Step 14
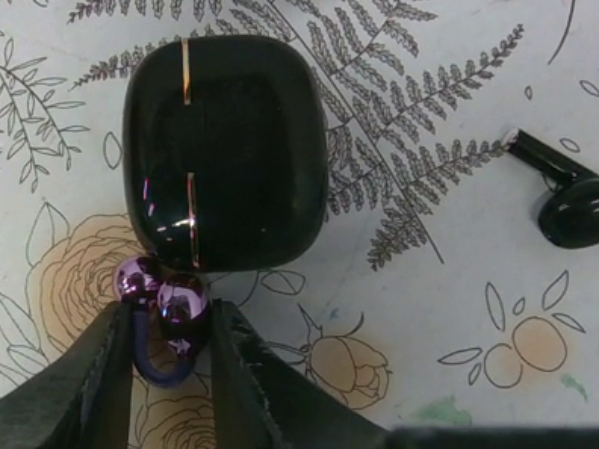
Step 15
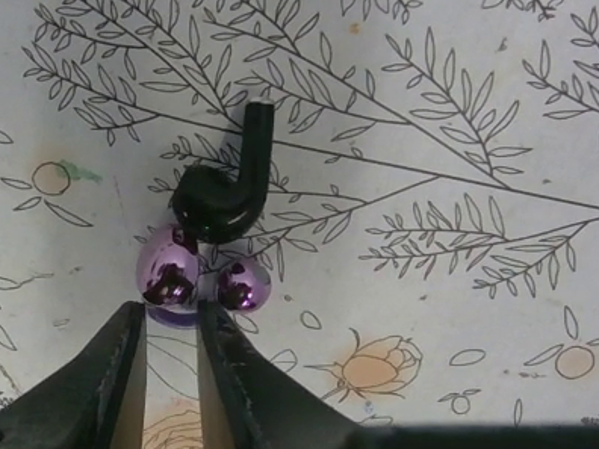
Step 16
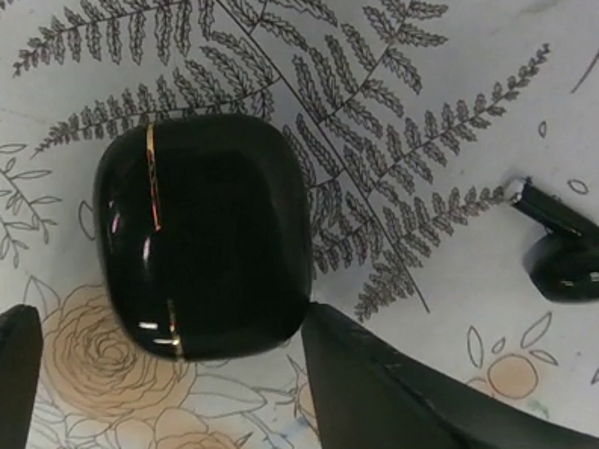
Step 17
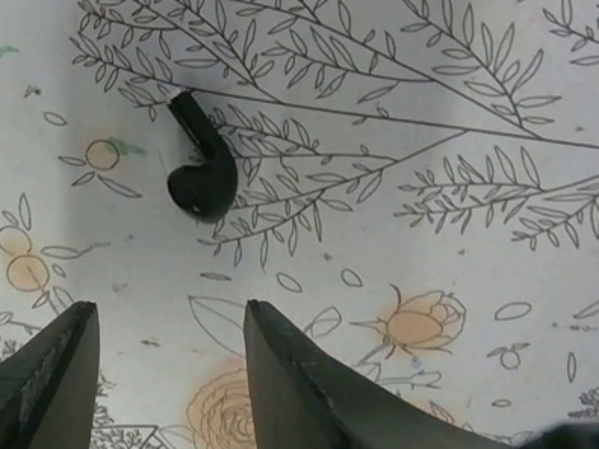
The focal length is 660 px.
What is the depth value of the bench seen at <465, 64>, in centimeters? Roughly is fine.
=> 15 centimetres
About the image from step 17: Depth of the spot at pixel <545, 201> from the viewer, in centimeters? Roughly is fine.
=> 16 centimetres
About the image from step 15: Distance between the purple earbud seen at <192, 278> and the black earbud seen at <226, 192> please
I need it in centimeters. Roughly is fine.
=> 2 centimetres
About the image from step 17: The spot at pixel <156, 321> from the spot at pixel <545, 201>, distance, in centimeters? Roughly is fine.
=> 10 centimetres
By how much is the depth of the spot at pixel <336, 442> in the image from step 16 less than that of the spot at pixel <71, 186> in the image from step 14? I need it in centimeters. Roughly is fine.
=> 3 centimetres
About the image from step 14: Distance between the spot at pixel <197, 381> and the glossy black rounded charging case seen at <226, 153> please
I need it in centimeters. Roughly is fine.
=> 5 centimetres
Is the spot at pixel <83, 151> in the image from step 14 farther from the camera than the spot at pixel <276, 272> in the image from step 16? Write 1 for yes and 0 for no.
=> 1
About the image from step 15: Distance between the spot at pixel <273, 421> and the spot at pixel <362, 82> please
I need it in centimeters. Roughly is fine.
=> 8 centimetres
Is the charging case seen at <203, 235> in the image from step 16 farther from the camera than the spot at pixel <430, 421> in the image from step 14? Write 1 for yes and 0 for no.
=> 0
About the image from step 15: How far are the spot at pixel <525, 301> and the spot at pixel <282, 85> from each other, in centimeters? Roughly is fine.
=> 8 centimetres
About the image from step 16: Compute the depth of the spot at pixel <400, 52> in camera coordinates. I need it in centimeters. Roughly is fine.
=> 15 centimetres
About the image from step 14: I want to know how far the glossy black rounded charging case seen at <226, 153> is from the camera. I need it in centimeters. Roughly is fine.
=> 14 centimetres
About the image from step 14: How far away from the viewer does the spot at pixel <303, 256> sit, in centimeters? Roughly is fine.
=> 16 centimetres
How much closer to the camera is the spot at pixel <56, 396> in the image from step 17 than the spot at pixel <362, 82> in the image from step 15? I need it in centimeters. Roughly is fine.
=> 5 centimetres
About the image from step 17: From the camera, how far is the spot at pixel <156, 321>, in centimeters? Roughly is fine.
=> 17 centimetres
